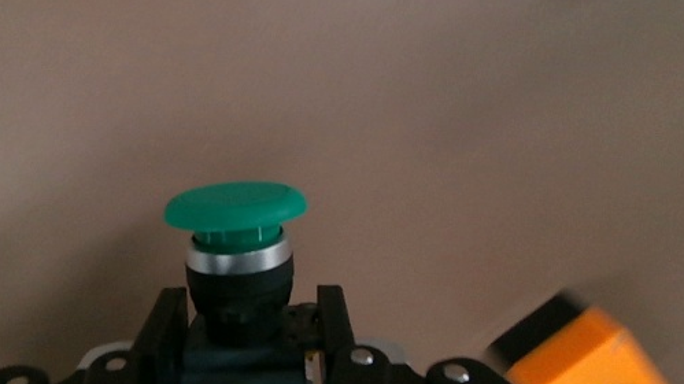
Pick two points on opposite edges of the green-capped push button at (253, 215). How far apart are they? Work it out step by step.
Real size ~ 3.6 cm
Endpoints: (168, 223), (302, 212)
Apparent size = sqrt((302 - 168)**2 + (223 - 212)**2) = 134 px
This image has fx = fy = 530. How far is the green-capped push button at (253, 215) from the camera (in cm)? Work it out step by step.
Distance = focal length * real size / apparent size = 530 * 3.6 / 134 = 14.2 cm
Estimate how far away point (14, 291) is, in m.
0.368
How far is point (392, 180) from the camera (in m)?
0.374
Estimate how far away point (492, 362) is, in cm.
38.7
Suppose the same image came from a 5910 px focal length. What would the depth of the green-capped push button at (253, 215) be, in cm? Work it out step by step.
Distance = focal length * real size / apparent size = 5910 * 3.6 / 134 = 158.8 cm
